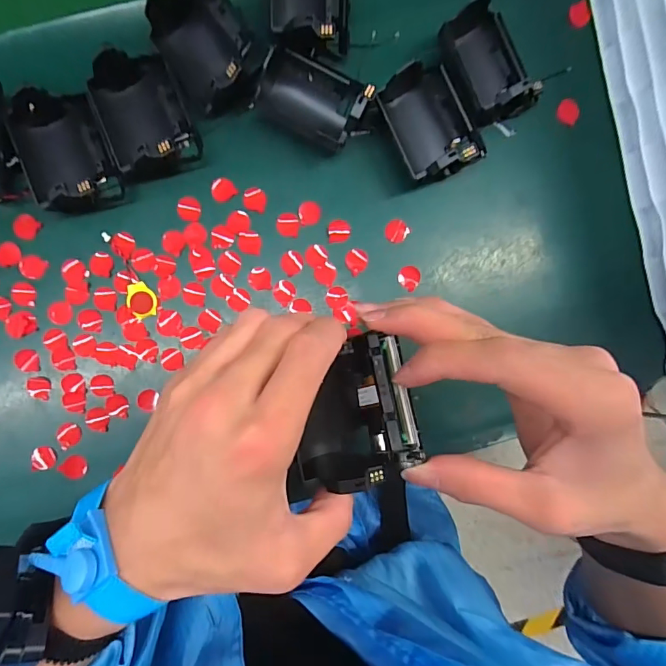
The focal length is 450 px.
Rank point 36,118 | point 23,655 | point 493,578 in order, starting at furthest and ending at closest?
point 493,578, point 36,118, point 23,655

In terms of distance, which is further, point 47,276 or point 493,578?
point 493,578

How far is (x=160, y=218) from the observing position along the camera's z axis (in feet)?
1.008

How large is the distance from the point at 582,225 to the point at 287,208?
219 mm

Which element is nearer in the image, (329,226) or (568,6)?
(329,226)

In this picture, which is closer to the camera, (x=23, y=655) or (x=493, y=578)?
(x=23, y=655)

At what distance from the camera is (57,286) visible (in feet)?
0.962

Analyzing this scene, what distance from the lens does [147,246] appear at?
0.998 feet

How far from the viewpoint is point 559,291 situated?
360 mm

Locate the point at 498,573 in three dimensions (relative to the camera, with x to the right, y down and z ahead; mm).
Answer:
(380, 564, 1068)

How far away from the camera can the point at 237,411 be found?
0.164m

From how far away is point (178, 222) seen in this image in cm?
30.9

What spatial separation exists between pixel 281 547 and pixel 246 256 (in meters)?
0.203

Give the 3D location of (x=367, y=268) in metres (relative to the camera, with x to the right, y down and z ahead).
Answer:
(0.023, -0.045, 0.330)

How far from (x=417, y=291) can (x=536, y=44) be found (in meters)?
0.202

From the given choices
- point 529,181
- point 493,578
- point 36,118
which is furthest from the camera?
point 493,578

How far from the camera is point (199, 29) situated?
0.301 metres

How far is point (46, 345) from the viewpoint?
0.290 m

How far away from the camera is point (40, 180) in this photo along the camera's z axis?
27.4cm

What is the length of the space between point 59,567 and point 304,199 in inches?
10.24

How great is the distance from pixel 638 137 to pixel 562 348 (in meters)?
0.232

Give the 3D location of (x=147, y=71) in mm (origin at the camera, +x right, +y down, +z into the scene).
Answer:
(-123, -170, 295)

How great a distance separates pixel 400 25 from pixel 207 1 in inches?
5.32
